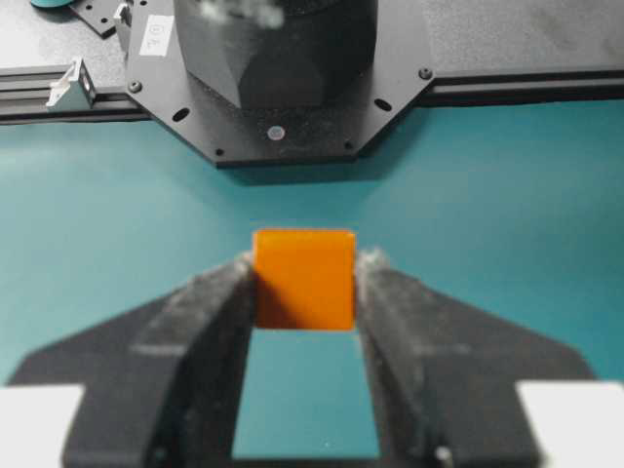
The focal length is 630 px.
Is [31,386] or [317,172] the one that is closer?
[31,386]

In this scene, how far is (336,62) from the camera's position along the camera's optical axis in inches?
13.40

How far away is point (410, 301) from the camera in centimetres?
10.7

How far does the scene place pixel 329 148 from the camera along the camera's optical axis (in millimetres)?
352

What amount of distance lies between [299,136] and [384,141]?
0.192ft

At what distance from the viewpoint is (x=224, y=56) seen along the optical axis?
325 millimetres

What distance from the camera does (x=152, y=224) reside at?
1.188 ft

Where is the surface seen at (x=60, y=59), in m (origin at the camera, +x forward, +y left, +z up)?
(0.416, 0.163, 0.120)

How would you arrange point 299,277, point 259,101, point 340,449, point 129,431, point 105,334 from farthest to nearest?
1. point 259,101
2. point 340,449
3. point 299,277
4. point 105,334
5. point 129,431

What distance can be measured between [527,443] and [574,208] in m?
0.327

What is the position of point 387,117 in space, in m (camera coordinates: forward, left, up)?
(0.359, -0.045, 0.071)

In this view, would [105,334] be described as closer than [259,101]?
Yes

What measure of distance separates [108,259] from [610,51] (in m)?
0.341

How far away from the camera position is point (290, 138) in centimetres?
35.5

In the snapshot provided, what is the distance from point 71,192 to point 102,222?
0.029m

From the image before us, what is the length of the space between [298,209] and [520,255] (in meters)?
0.126

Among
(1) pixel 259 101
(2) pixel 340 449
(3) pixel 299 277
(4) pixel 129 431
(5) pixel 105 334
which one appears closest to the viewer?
(4) pixel 129 431

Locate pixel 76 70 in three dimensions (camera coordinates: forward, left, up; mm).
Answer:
(372, 136, 101)

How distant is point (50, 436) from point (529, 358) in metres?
0.057

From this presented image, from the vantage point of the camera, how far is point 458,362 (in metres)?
0.080

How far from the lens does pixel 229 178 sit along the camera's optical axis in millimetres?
374

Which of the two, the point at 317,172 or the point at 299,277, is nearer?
the point at 299,277

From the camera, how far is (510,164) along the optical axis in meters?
0.377
